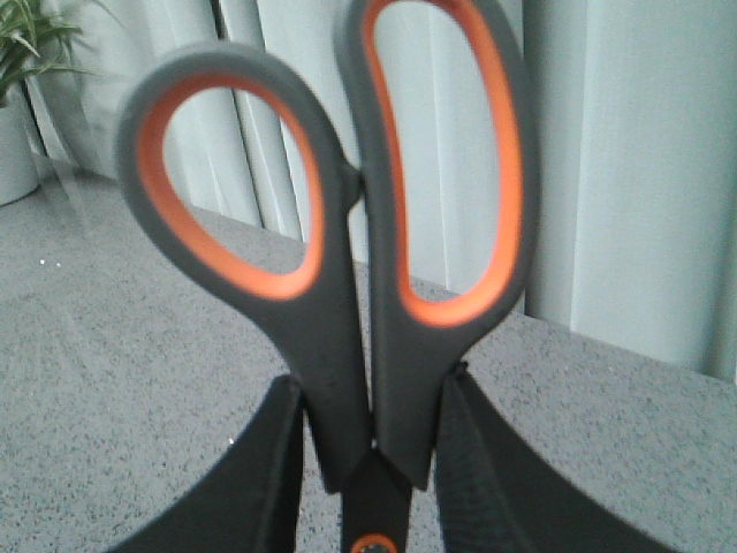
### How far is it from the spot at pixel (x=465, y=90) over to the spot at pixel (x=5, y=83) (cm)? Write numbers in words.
sixty-eight centimetres

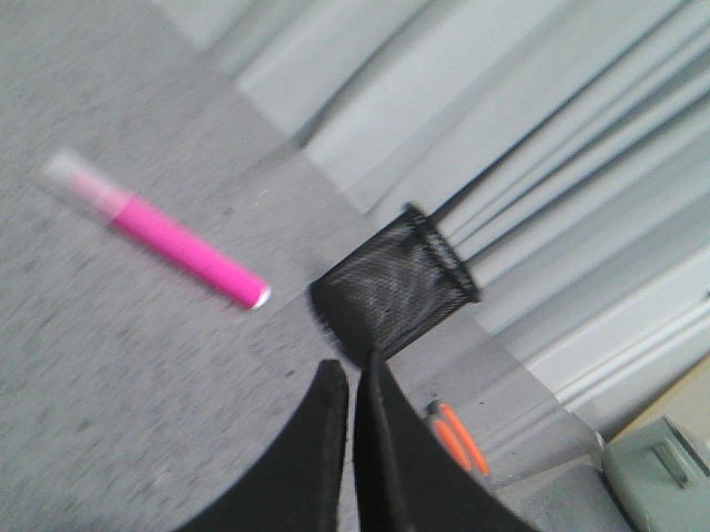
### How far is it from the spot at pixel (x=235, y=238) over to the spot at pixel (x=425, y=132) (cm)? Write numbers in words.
thirty-five centimetres

